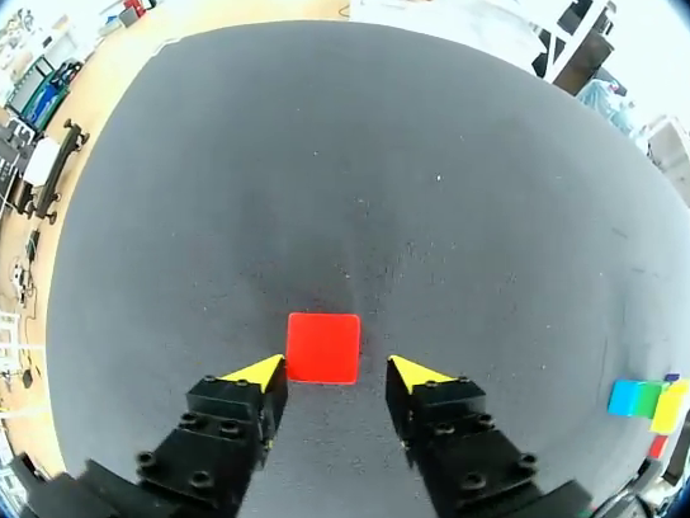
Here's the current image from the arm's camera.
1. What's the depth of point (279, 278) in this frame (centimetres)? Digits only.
13.4
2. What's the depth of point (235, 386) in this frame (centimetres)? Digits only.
7.7
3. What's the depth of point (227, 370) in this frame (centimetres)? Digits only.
12.3
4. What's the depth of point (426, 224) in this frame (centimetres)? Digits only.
14.4
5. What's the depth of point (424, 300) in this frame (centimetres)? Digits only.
13.5
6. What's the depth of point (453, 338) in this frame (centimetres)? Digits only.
13.2
